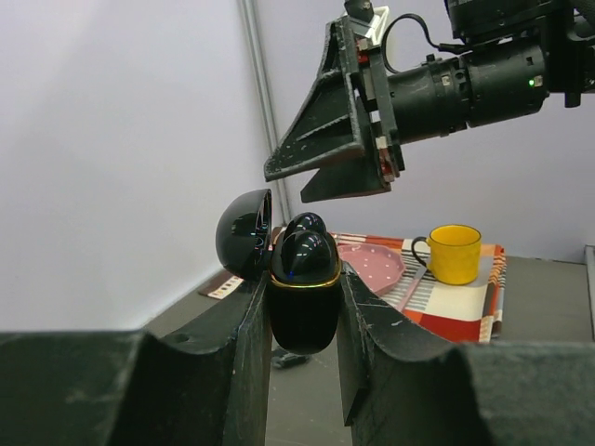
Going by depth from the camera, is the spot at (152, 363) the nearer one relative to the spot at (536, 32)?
yes
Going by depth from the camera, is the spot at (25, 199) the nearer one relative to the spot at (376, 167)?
no
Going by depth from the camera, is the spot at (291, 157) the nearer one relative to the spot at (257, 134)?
yes
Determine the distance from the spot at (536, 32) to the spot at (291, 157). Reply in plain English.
The 3D distance between the spot at (536, 32) and the spot at (291, 157) comes to 18.8cm.
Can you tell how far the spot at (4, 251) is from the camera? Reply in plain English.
The spot at (4, 251) appears at a camera distance of 53.7cm.
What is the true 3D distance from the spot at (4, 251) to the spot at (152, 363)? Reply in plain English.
The real-world distance between the spot at (4, 251) and the spot at (152, 363) is approximately 66.1cm.
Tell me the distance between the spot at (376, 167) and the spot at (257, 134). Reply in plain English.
In the real scene, the spot at (376, 167) and the spot at (257, 134) are separated by 73.0cm, point to point.
